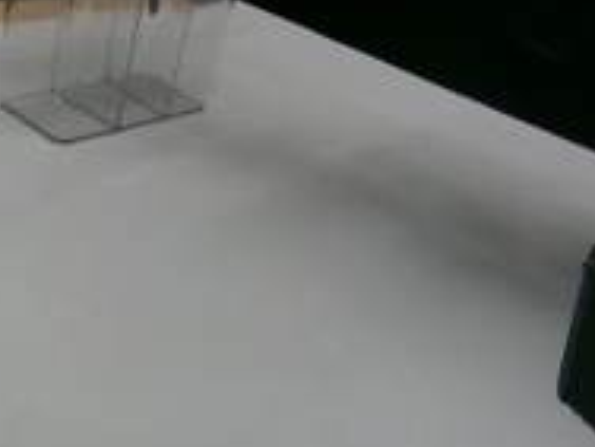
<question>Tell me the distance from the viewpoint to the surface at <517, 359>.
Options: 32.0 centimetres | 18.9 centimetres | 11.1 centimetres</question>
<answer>32.0 centimetres</answer>
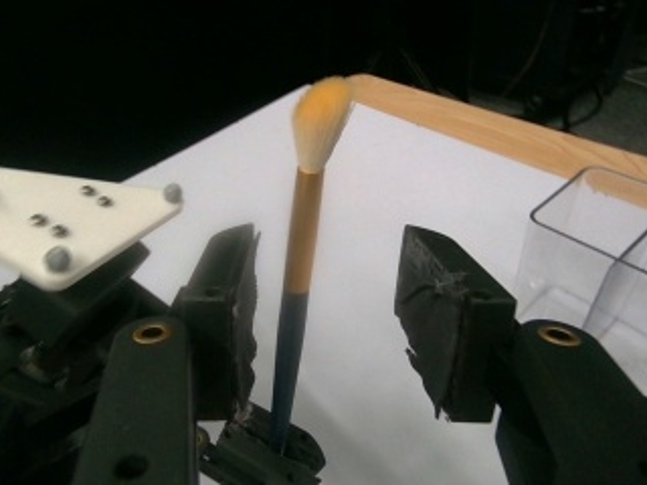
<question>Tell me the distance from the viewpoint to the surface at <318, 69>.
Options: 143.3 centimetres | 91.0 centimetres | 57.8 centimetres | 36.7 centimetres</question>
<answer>143.3 centimetres</answer>
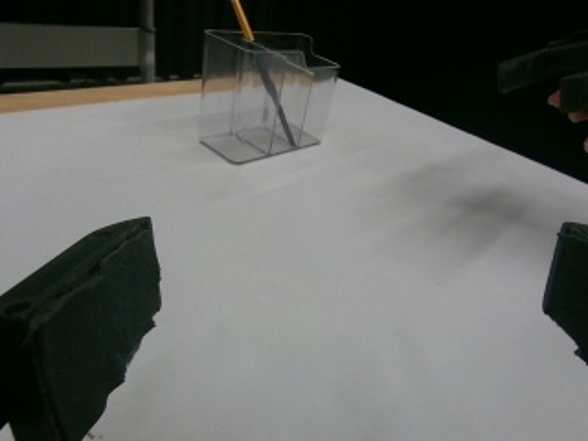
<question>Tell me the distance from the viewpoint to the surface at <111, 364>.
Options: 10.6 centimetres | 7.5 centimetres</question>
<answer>7.5 centimetres</answer>
